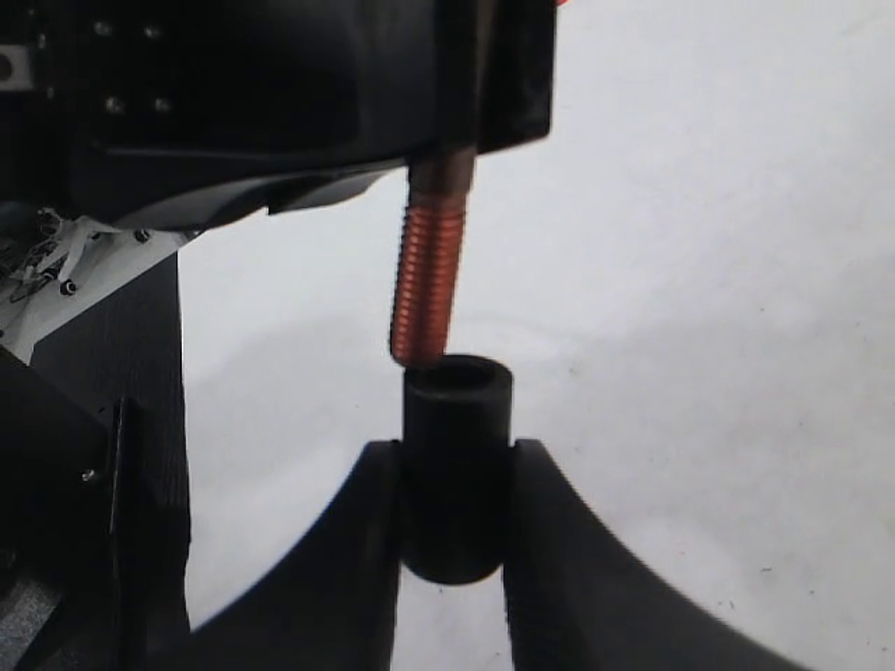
The black sleeve — depth? Measure in centimetres. Round it.
About 10 centimetres.
Need to know how long the black sleeve is before moving on. Measure in centimetres. Round it.
I'd say 4 centimetres.
Check whether the width of the black sleeve is under 3.6 centimetres.
Yep.
